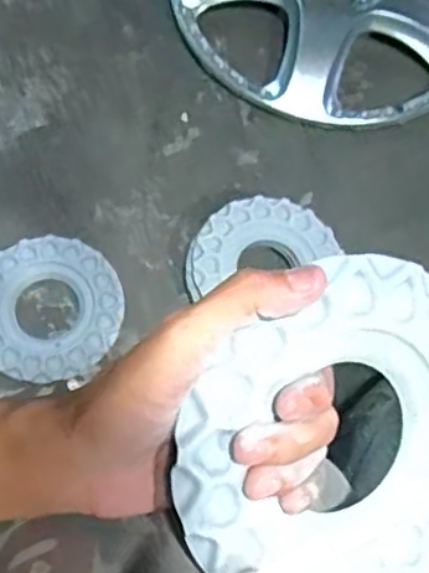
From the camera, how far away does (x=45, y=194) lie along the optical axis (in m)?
0.874

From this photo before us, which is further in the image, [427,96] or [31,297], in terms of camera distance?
[427,96]

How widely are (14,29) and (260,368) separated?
31.84 inches

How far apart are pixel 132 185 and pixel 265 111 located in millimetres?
204

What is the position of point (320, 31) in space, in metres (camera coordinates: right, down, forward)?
(0.132, -0.318, 0.936)

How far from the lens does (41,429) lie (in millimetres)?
290

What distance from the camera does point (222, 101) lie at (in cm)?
95.9

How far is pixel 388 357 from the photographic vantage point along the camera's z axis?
33.7 centimetres

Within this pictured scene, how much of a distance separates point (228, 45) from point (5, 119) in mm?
319

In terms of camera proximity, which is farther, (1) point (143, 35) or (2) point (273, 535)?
(1) point (143, 35)

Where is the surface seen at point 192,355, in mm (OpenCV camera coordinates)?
(-8, 27, 285)

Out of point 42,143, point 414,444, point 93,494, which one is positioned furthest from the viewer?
point 42,143

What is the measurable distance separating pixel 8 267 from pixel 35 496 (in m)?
0.557

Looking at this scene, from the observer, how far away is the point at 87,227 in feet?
2.812

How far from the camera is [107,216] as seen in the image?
865 millimetres

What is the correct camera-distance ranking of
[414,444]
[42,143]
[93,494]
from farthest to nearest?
[42,143] → [414,444] → [93,494]

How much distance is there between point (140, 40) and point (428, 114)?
1.286 feet

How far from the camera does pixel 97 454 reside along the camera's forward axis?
28.7 cm

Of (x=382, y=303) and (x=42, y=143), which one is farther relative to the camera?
(x=42, y=143)

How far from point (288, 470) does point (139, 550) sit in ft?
0.277

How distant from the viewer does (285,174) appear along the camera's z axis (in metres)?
0.933

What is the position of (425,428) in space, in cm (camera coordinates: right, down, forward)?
(10.0, 6.7, 35.4)

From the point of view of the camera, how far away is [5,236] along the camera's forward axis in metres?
0.848
